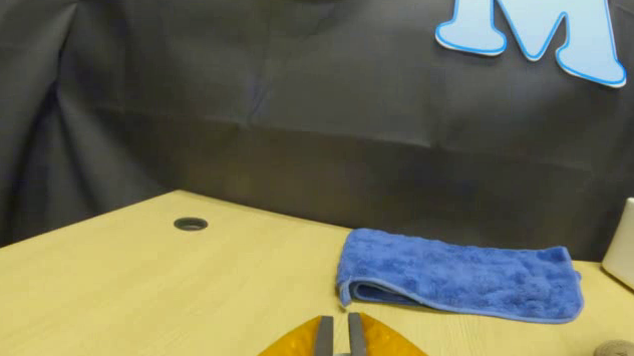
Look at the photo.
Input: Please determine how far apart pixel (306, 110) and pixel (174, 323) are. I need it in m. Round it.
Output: They're about 0.47 m apart.
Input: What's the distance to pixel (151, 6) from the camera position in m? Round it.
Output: The camera is 0.54 m from pixel (151, 6).
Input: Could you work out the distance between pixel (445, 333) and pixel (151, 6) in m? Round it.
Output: approx 0.83 m
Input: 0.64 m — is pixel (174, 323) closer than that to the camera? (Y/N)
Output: Y
